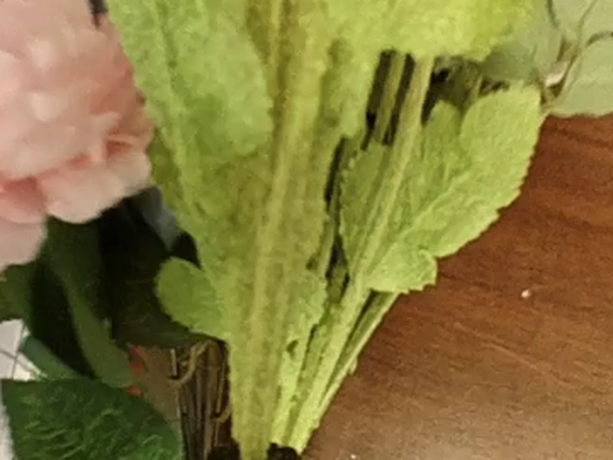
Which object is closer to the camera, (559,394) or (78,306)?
(78,306)

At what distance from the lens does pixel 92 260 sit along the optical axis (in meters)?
0.13

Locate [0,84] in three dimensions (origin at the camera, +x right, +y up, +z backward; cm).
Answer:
(-5.8, 2.7, -9.4)

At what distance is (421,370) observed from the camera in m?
0.20

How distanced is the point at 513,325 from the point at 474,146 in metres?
0.09

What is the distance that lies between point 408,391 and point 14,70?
165 millimetres

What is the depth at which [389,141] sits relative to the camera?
5.46 inches

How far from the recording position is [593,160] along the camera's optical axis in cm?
18.8

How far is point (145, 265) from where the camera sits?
13.2cm

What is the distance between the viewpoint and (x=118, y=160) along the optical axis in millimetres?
109

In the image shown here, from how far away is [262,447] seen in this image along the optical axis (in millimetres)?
91

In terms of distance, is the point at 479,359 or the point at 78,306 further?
the point at 479,359

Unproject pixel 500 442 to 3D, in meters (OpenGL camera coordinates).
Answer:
(0.072, -0.079, -0.195)

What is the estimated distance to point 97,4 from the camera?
0.12m

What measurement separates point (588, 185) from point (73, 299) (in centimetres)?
17.1

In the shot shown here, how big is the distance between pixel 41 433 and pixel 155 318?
4.2 centimetres

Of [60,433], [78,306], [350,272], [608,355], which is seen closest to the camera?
[60,433]
